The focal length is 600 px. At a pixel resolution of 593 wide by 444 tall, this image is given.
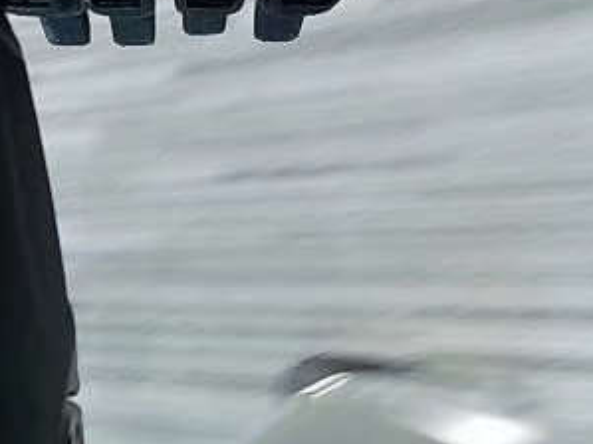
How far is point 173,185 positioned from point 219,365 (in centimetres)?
18.4

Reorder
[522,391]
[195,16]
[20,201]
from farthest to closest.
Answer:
[522,391] > [195,16] > [20,201]

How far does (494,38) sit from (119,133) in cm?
37.7

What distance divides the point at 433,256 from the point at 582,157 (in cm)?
13.9

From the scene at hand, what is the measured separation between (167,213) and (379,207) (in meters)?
0.210

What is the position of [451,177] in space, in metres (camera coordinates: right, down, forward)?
(0.130, -0.040, 0.550)

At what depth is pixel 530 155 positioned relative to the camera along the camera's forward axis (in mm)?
540

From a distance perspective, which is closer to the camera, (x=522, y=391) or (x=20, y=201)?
(x=20, y=201)

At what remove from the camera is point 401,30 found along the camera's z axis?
0.575 m

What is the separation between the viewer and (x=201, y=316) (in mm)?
587

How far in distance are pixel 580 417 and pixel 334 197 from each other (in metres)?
0.248

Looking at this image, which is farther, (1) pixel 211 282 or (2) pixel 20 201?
(1) pixel 211 282

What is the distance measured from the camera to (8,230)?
5.8cm

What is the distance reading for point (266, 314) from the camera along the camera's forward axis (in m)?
0.574

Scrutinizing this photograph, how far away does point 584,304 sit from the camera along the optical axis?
51.9 centimetres

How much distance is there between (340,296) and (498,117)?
0.672 feet

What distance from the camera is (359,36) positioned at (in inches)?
22.96

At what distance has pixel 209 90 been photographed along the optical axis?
613 millimetres

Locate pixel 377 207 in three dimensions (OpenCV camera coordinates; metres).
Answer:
(0.070, -0.015, 0.562)

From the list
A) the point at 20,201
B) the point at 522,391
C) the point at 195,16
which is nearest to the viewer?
the point at 20,201

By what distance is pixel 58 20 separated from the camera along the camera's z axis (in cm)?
11.3

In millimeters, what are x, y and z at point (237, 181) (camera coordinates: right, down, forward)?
(-60, -41, 595)
